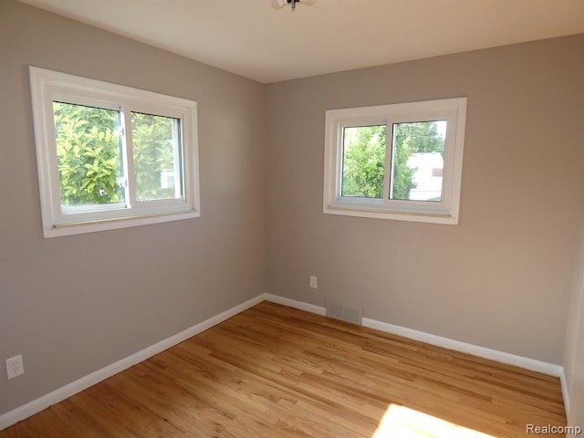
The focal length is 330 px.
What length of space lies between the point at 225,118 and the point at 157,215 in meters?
1.17

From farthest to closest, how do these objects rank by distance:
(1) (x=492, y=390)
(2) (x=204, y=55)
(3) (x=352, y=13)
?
(2) (x=204, y=55)
(1) (x=492, y=390)
(3) (x=352, y=13)

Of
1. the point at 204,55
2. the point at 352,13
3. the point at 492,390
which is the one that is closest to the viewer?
the point at 352,13

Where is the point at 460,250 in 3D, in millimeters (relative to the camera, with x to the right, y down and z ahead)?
(1378, 258, 2695)

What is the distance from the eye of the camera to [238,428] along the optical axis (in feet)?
6.32

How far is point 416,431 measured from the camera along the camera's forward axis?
1922 mm

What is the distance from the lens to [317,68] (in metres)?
3.01

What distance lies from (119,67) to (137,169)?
27.8 inches

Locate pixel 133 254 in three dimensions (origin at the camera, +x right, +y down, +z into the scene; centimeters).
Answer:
(-119, 26, 248)

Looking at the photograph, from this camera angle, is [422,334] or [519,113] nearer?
[519,113]

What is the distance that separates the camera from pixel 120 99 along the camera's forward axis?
2318 mm

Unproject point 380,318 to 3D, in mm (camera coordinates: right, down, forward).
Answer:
(847, 951, 3135)

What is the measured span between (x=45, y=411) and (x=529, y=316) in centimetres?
337

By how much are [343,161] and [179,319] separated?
2.13 m

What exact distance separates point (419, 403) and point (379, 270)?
1185 mm

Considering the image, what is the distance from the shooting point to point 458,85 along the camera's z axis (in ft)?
8.44

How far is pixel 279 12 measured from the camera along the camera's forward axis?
1.91m

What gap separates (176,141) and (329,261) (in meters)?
1.84

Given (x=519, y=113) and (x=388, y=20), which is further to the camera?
(x=519, y=113)

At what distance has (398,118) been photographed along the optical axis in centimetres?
289

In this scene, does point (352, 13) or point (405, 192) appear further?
point (405, 192)

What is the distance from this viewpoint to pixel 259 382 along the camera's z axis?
2344 mm

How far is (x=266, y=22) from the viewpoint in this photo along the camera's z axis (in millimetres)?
2045
